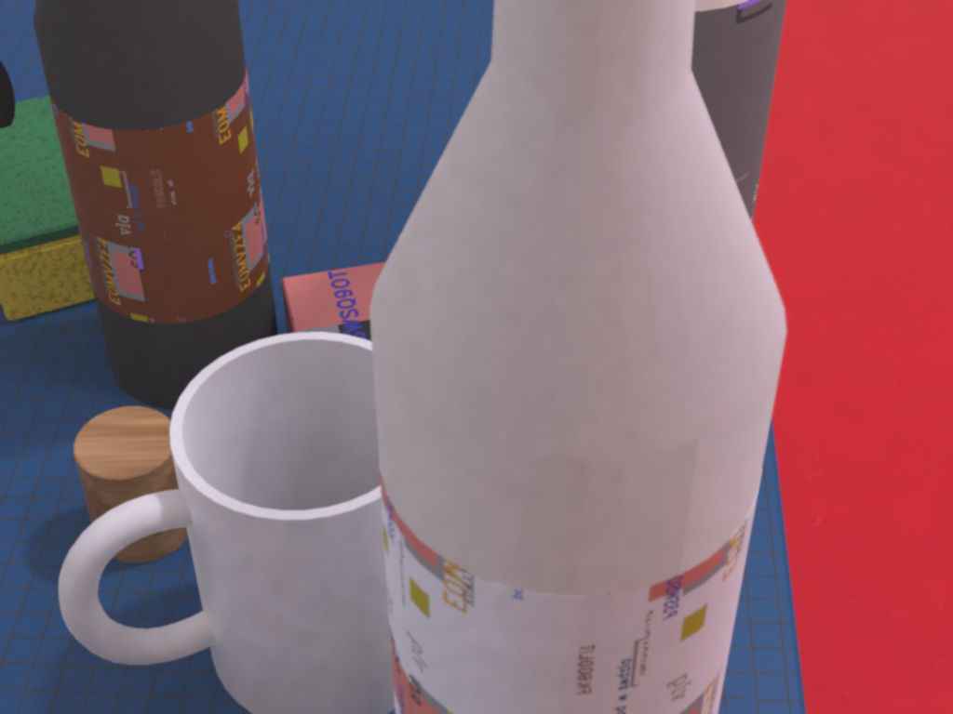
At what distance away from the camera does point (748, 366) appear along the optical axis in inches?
10.27

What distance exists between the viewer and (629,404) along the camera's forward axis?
0.821 ft

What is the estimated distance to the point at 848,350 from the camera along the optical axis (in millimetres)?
1867

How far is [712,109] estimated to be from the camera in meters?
0.454

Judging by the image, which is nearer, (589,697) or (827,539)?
(589,697)

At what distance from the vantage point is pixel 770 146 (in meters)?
2.184

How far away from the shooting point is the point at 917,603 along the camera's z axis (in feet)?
5.187

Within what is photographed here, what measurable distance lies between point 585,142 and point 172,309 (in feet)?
0.932

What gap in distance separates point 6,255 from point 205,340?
88mm

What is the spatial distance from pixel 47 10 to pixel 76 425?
0.489 ft

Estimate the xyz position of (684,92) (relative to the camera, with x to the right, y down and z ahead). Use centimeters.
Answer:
(3.3, -4.2, 24.1)

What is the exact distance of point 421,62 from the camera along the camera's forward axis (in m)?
0.689

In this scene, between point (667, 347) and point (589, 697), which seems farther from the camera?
point (589, 697)

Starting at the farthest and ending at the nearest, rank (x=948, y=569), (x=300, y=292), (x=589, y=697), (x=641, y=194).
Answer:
(x=948, y=569), (x=300, y=292), (x=589, y=697), (x=641, y=194)

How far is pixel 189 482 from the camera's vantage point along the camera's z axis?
0.380 m

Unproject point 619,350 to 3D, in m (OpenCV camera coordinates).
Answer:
(0.023, -0.001, 0.247)

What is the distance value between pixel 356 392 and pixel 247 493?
0.158ft

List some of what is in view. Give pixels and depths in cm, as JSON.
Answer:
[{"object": "cylinder", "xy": [128, 470], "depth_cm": 45.2}]
